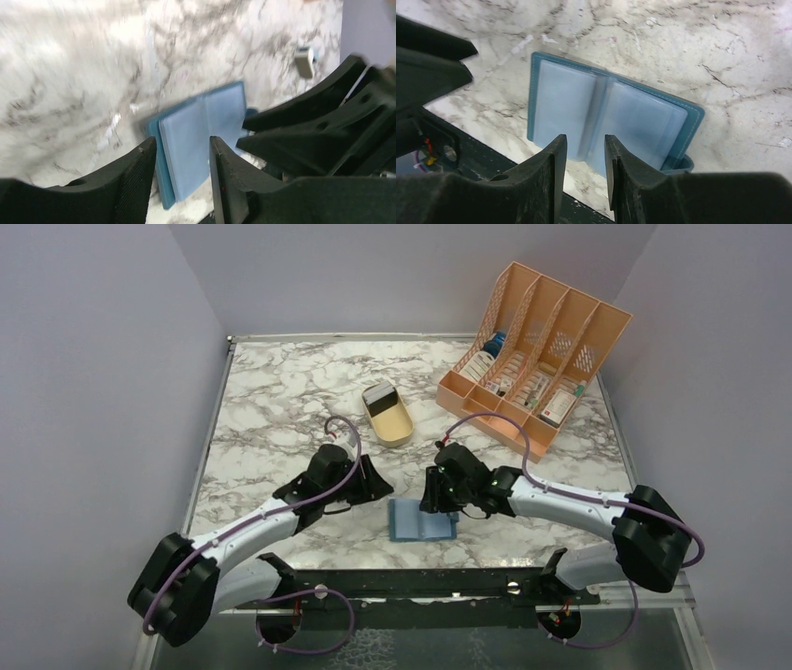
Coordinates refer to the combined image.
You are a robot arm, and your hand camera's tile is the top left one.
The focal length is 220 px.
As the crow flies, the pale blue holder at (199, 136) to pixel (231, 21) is 15.2cm.
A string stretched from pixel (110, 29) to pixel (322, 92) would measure 19.4cm.
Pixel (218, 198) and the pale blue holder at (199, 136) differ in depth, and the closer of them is pixel (218, 198).
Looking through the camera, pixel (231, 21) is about 28.0cm away.
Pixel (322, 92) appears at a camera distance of 20.3cm.
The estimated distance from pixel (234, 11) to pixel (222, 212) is 25.6cm.
